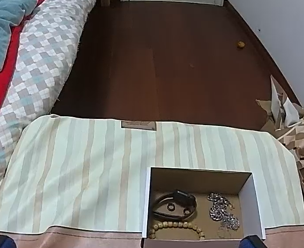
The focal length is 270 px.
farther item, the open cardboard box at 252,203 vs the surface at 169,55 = the surface at 169,55
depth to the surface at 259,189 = 0.48 metres
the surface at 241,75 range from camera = 1.54 metres
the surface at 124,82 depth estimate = 1.41 metres
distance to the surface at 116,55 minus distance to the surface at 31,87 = 0.95 metres
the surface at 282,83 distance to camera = 1.44 metres
